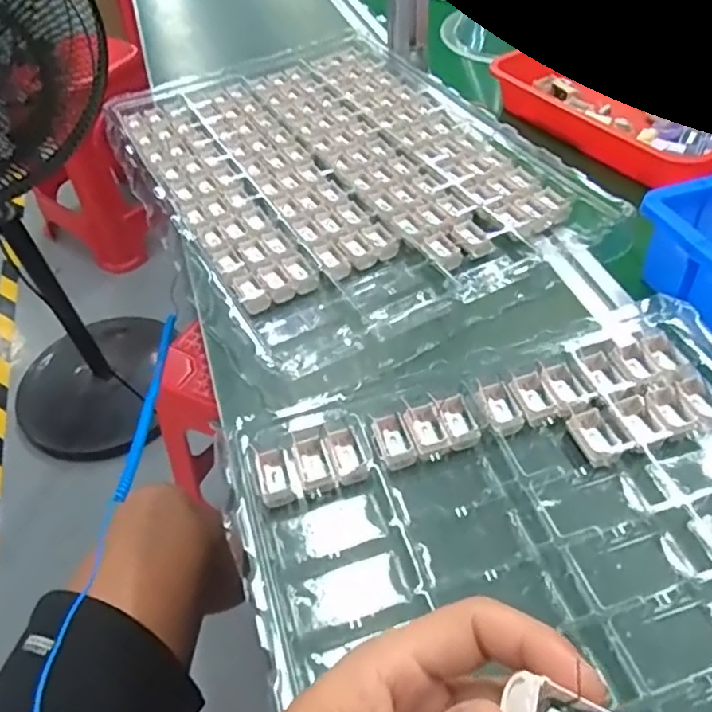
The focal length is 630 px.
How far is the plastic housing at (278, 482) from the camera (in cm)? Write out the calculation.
Opposite edges: (265, 451), (281, 506)
Physical size ≈ 3.8 cm
Size in the image = sqrt((281 - 265)^2 + (506 - 451)^2) = 57 px
Depth = focal length * physical size / size in the image = 630 * 3.8 / 57 = 42.0 cm
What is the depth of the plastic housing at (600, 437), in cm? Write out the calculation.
Opposite edges: (581, 412), (615, 462)
Physical size ≈ 4.0 cm
Size in the image = sqrt((615 - 581)^2 + (462 - 412)^2) = 60 px
Depth = focal length * physical size / size in the image = 630 * 4.0 / 60 = 42.0 cm
